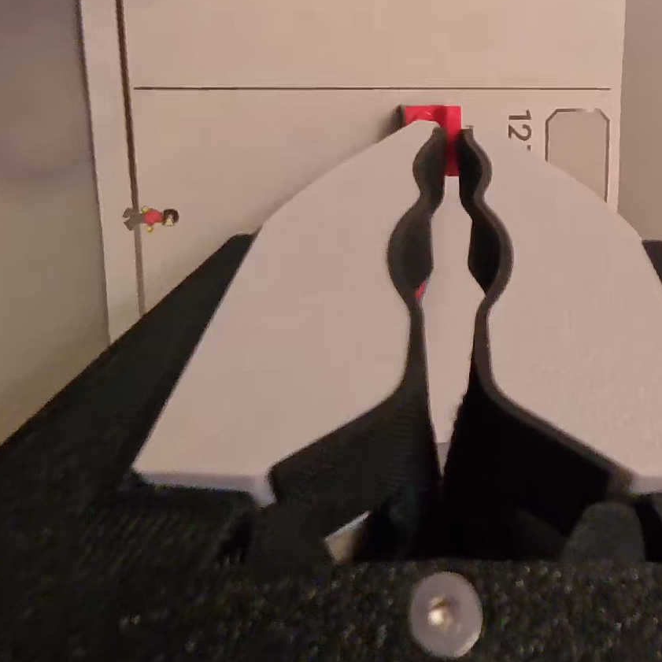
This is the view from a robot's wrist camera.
(1) Need the camera-distance difference: the surface at (525, 189) minus the surface at (654, 492). (in inches)
Solution: 1.4
(2) What's the camera depth reading for the surface at (477, 615)? (in inches)
Solution: 2.2
(3) Estimate depth: the surface at (556, 359). (in inches)
Solution: 3.0
(4) What's the depth of the surface at (188, 16) in this frame? (in inches)
Solution: 5.3
